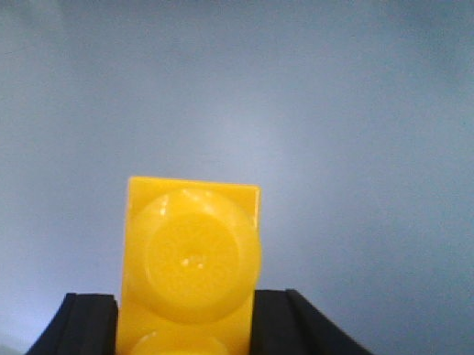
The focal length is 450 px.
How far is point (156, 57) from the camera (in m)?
1.31
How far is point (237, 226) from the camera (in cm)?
11.2
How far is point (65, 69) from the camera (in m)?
1.26
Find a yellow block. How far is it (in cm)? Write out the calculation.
Pixel: (192, 256)
Edges: (121, 307), (250, 317)
Apparent span = √((250 - 121)² + (317 - 307)²) = 129 px
Actual span ≈ 3.3 cm
Distance from the camera = focal length · actual span / apparent span = 450 · 3.3 / 129 = 11.5 cm
